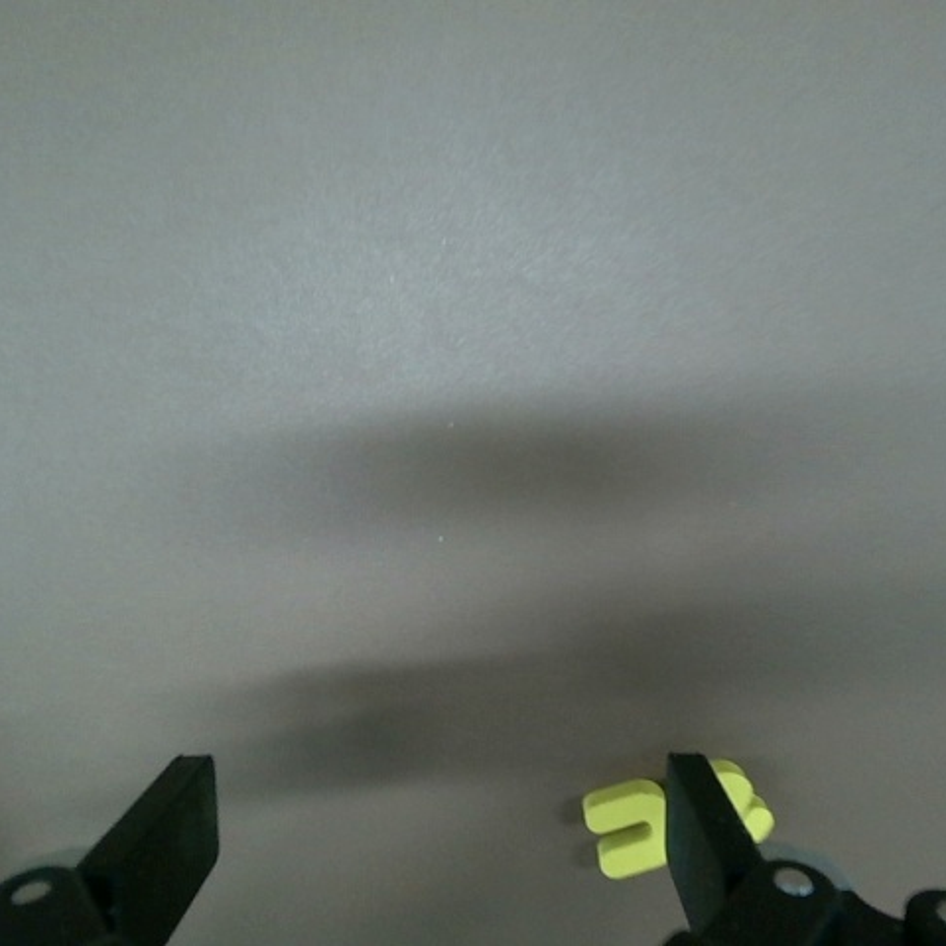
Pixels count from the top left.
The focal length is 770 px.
How far does the hand need to go straight ahead to be even with the yellow arch letter seen at <627, 826>? -> 1.9 inches.
Is the gripper's aim off the yellow arch letter seen at <627, 826> by no more than 1 inch? Reply YES or NO. -> NO.
